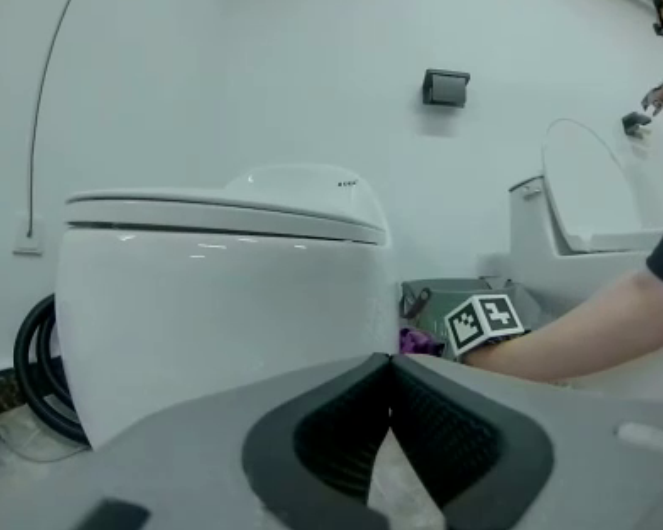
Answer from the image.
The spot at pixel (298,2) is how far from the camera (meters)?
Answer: 0.925
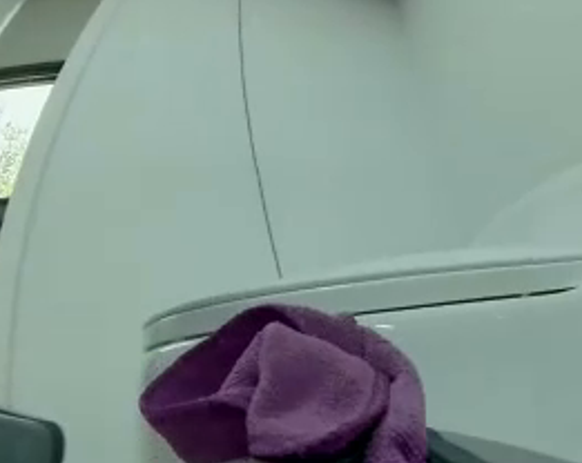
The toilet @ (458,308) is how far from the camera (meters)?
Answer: 0.139
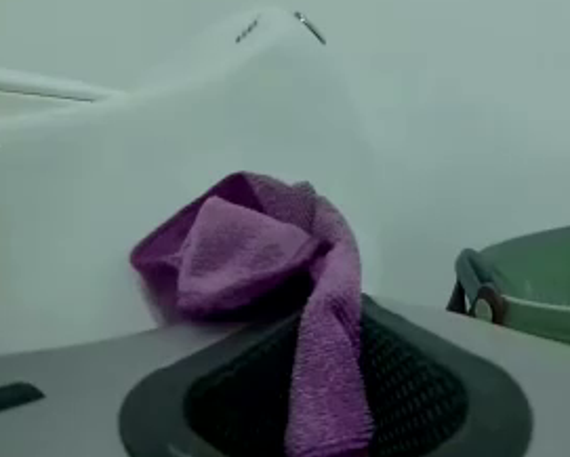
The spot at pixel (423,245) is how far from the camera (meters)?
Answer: 0.518
